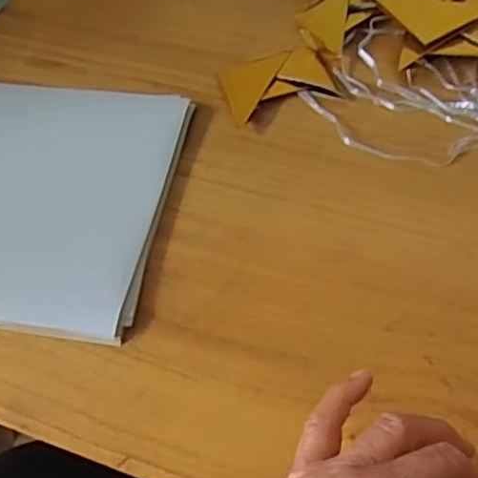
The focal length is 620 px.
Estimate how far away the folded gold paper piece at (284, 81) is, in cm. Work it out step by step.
Edge pixels: (225, 99), (327, 69)
Actual span: about 9.3 cm
Apparent span = sqrt((327 - 225)^2 + (99 - 69)^2) = 106 px
Distance from the camera = focal length * actual span / apparent span = 620 * 9.3 / 106 = 54.4 cm
